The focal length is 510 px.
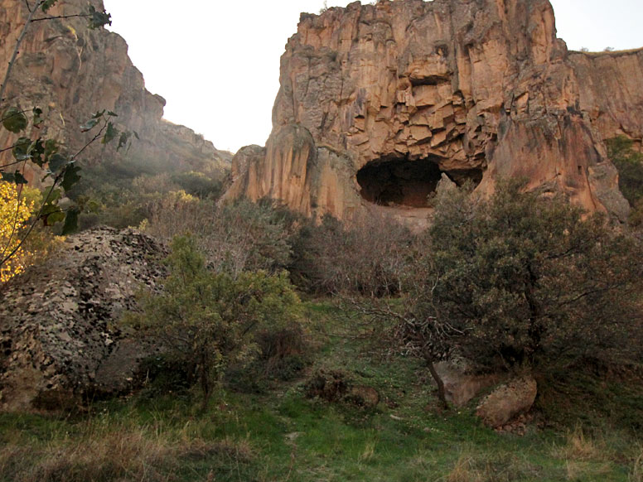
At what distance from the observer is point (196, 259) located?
9500mm

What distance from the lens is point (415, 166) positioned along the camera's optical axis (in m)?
38.5

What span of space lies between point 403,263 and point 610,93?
3615cm

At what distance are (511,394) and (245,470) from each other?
5751mm

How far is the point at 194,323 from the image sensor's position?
8.51m

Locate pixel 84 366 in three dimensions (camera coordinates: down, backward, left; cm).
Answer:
(212, -911, 403)

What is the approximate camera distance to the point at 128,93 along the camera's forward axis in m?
49.7

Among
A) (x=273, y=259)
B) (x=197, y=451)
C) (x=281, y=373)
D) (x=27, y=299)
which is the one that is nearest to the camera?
(x=197, y=451)

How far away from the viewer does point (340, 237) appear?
24.0m

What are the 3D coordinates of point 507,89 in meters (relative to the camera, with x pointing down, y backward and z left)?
(-9.92, -32.49, -12.14)

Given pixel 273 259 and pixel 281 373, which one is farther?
pixel 273 259

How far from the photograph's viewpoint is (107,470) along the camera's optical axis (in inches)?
221

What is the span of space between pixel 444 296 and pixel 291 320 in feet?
11.8

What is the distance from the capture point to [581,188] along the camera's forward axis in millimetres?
24579

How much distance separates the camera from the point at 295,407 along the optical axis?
1001cm

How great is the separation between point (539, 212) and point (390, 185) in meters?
29.2

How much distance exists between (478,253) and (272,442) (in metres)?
5.43

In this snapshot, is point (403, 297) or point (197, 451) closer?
point (197, 451)

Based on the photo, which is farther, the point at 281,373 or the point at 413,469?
the point at 281,373

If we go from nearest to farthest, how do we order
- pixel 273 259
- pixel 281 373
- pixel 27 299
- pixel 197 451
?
pixel 197 451
pixel 27 299
pixel 281 373
pixel 273 259

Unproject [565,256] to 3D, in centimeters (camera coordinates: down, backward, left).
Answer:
(31, -1042, -504)

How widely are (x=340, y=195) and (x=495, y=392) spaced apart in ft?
69.4

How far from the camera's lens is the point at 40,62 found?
34.9 meters
